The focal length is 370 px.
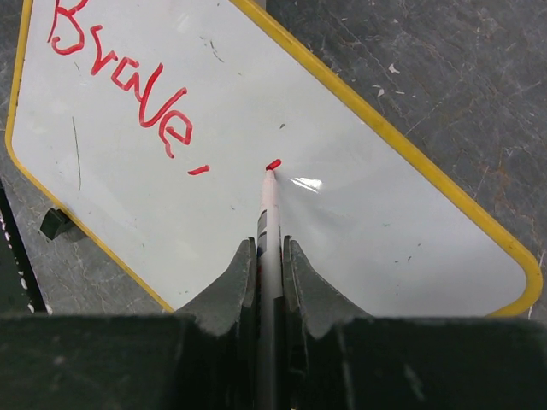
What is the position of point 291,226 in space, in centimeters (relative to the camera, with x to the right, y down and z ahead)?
(1.0, 1.2, 19.7)

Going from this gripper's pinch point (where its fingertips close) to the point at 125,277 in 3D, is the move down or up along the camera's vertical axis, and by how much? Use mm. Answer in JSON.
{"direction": "down", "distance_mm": 42}

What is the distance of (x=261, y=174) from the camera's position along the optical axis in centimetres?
19.2

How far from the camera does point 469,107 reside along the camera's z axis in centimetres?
33.1

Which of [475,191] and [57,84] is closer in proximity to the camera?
[57,84]

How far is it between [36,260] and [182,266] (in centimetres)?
14.1

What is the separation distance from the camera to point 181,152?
209 mm

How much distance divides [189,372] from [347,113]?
135 millimetres

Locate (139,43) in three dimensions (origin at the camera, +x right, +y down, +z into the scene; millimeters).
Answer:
(-69, -83, 190)

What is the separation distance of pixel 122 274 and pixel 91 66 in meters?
0.166

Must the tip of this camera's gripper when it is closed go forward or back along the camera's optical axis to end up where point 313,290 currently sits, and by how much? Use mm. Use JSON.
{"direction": "back", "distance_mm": 57}

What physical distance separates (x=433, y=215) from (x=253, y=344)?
0.104 meters

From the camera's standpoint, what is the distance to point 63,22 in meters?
0.206

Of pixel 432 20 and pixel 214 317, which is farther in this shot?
pixel 432 20

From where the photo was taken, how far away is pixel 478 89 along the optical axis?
334mm

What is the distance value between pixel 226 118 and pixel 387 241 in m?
0.100

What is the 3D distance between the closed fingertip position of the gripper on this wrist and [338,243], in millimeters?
52

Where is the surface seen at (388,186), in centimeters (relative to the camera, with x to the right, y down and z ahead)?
(5.1, -0.8, 16.5)

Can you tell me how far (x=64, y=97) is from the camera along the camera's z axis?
23.1 centimetres

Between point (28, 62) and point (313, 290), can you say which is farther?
point (28, 62)

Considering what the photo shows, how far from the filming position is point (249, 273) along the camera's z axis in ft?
0.346

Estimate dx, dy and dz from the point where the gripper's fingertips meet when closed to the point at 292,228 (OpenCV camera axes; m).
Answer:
(0.010, -0.005, 0.048)

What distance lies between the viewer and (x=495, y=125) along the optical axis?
33.1 cm

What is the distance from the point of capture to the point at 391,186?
16.4cm

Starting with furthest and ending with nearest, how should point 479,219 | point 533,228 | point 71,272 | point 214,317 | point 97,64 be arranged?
point 533,228 > point 71,272 > point 97,64 > point 479,219 > point 214,317

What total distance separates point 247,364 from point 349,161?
10.8cm

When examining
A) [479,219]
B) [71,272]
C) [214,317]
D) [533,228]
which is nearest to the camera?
[214,317]
